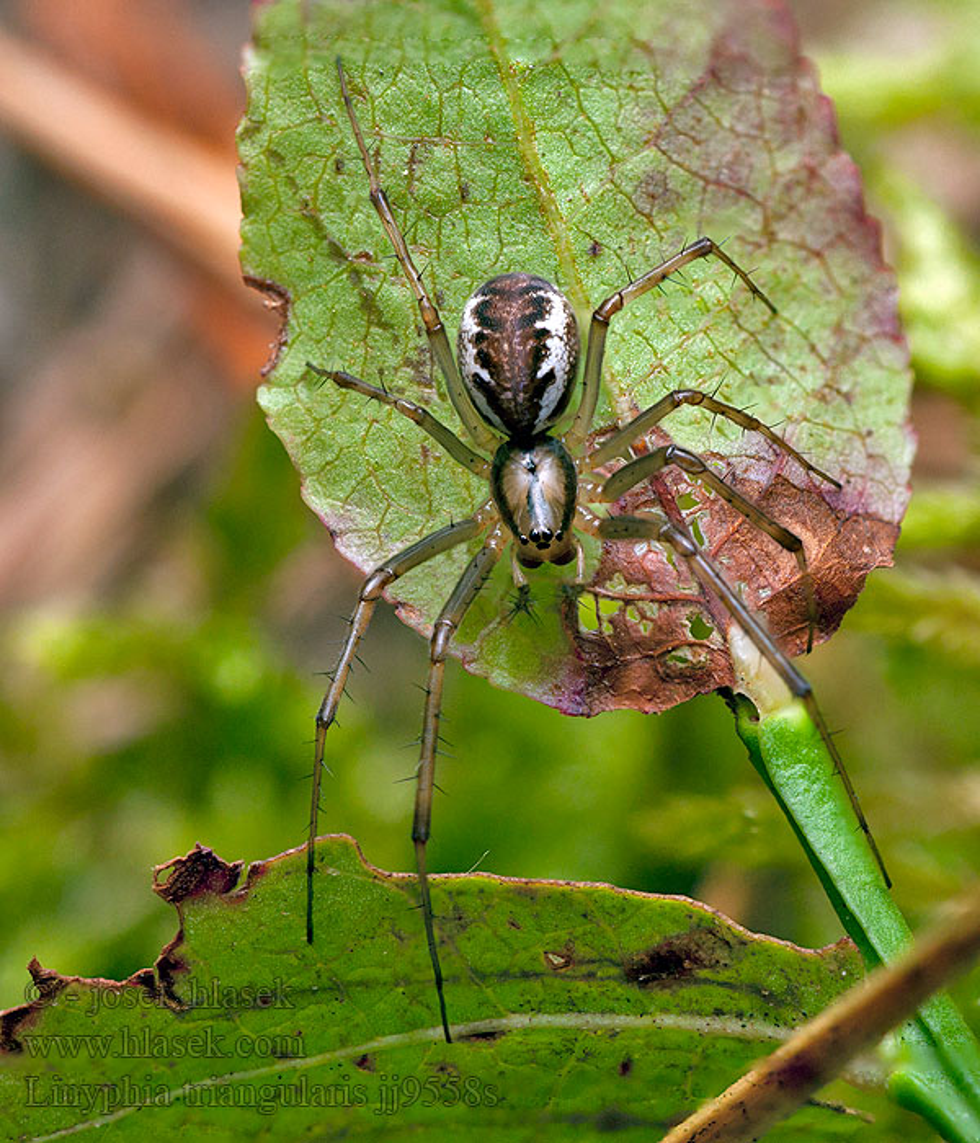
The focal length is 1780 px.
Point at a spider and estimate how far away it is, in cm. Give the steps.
Position in the image: (536, 485)
Opposite edges: (446, 1040), (552, 289)
Apparent span = sqrt((552 - 446)^2 + (1040 - 289)^2) = 758 px
Real span ≈ 1.5 cm
Distance = focal length * real span / apparent span = 1780 * 1.5 / 758 = 3.5 cm
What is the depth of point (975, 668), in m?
0.04
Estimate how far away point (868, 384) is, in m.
0.03
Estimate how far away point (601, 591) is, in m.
0.03
